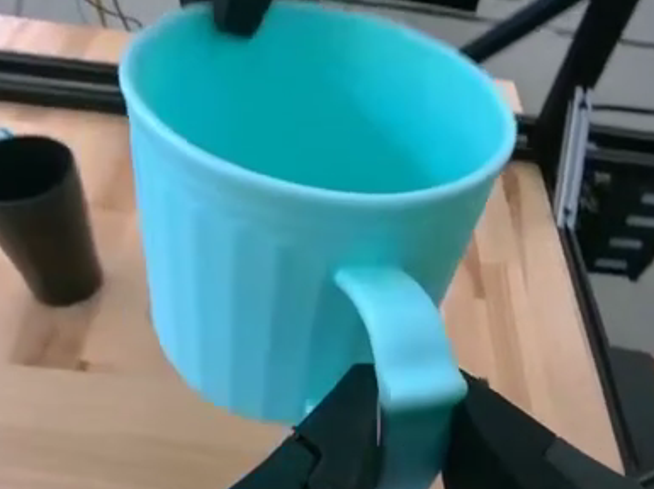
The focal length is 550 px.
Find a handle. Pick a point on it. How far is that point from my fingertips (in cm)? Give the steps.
Where the fingertips would meet: at (405, 392), depth ≈ 11.0 cm
Handle: at (420, 377), depth ≈ 8.9 cm
Ahead = object depth - fingertip depth = 8.9 - 11.0 = -2.1 cm
Right of the fingertips ≈ 0.1 cm
Down from the fingertips ≈ -0.6 cm
Distance = √(ahead² + right² + down²) = √((-2.1)² + 0.1² + (-0.6)²) = 2.2 cm
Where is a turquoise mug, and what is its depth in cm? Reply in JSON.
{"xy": [325, 129], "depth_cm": 16.9}
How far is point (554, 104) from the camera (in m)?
0.63
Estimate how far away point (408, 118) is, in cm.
16.1
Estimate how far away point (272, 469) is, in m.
0.07
